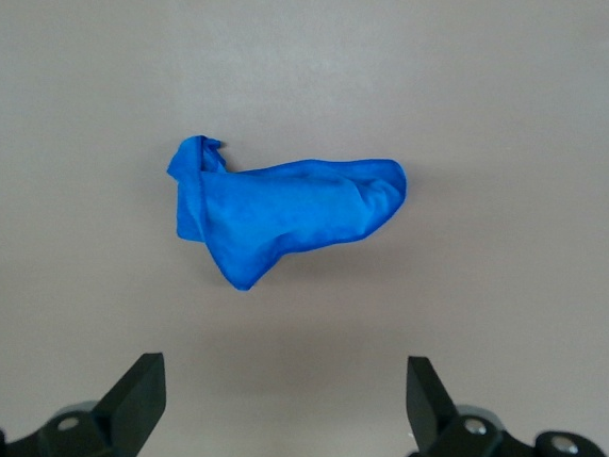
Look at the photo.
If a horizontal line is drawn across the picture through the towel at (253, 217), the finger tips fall below it.
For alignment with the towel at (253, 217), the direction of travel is left.
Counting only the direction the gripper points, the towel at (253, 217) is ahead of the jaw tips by 28.2 centimeters.
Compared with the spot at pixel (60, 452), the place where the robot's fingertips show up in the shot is higher.
